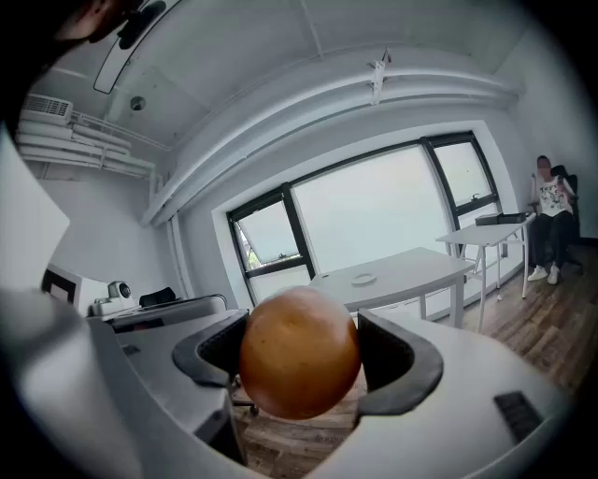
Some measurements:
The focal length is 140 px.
### When you look at this picture and think about how far things are from the camera, which would you say is nearer, the spot at (287, 166) or the spot at (353, 304)?
the spot at (353, 304)

### Point to a plate.
(363, 280)

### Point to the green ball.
I can't spot any green ball.

